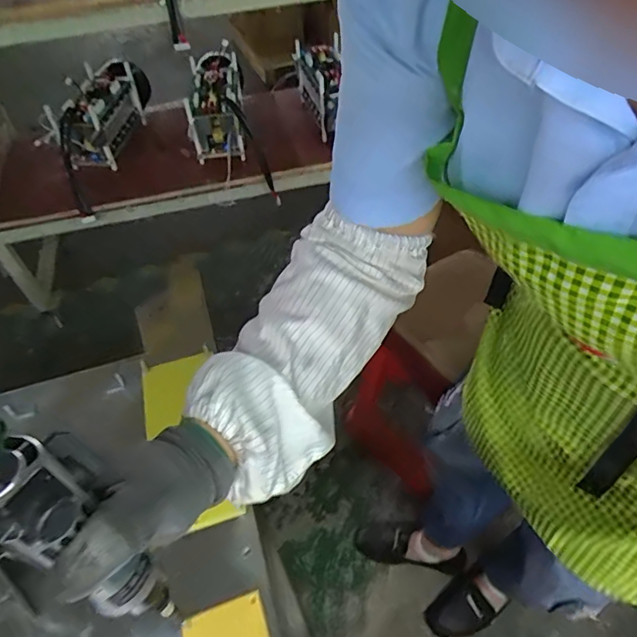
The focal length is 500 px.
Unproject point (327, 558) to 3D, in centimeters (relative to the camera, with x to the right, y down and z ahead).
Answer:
(2.1, 56.2, 115.9)

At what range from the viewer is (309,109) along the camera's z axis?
1645mm

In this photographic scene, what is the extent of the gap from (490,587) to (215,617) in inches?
35.20

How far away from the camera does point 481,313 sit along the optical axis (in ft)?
3.04

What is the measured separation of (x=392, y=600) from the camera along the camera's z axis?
1.10 metres

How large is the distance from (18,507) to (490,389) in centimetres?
59.3

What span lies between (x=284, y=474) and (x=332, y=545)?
957 mm

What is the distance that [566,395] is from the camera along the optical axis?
500 mm

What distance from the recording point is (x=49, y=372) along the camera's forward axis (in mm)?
1940

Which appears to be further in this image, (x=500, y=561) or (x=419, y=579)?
(x=419, y=579)

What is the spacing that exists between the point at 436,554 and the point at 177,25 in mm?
1286

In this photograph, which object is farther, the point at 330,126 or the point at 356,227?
the point at 330,126

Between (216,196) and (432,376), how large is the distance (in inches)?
31.21

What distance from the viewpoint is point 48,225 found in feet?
4.58

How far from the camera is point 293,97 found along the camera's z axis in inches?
66.17

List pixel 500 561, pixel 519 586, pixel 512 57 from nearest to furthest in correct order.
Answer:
pixel 512 57, pixel 519 586, pixel 500 561

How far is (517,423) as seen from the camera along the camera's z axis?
0.63 meters

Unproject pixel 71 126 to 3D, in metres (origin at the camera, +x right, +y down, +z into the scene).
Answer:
(-0.703, -0.545, 1.408)

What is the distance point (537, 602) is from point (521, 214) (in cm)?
65.7

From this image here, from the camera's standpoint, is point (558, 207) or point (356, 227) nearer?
point (558, 207)

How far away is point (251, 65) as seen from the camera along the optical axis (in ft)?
8.12

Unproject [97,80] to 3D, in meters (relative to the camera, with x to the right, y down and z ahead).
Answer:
(-0.692, -0.745, 1.551)

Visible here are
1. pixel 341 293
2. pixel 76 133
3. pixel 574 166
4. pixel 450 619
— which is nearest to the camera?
pixel 574 166
